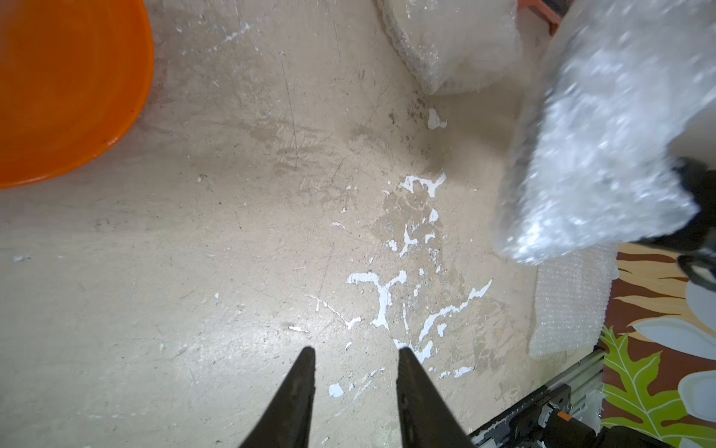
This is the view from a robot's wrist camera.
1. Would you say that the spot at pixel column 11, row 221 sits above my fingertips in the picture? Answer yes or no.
Yes
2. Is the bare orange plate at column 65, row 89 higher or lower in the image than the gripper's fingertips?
Higher
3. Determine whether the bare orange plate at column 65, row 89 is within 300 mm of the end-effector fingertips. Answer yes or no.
Yes
